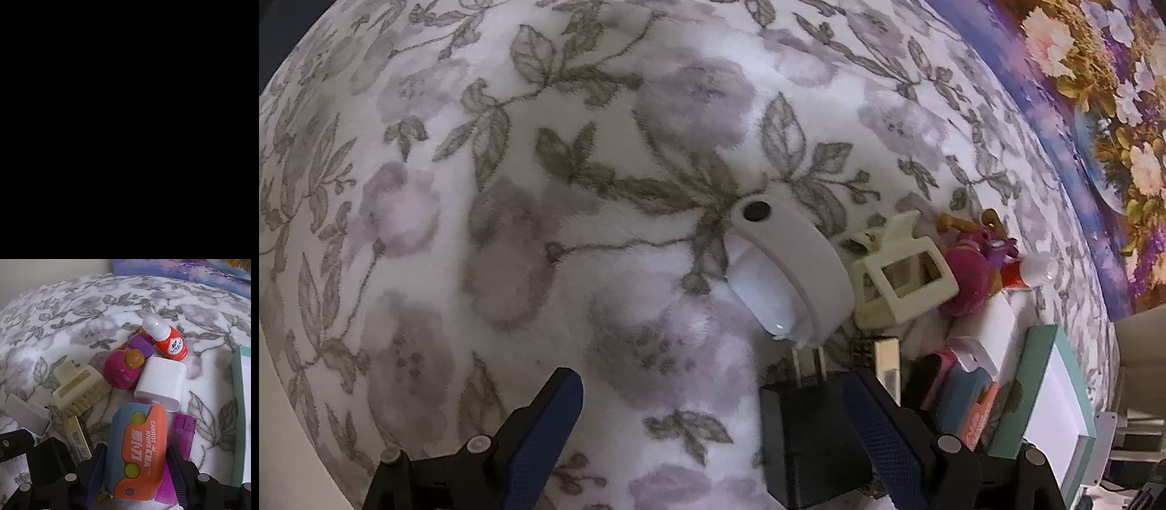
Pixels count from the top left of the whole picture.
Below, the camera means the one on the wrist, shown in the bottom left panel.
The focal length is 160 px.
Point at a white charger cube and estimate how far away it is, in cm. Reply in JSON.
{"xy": [161, 383], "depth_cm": 13.7}
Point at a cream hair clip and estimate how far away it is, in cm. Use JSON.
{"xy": [77, 388], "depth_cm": 13.9}
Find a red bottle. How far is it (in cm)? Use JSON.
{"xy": [169, 339], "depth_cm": 13.5}
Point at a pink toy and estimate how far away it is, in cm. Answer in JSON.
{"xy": [122, 370], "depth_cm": 14.0}
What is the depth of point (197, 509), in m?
0.06
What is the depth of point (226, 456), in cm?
12.8
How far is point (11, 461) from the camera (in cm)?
14.2
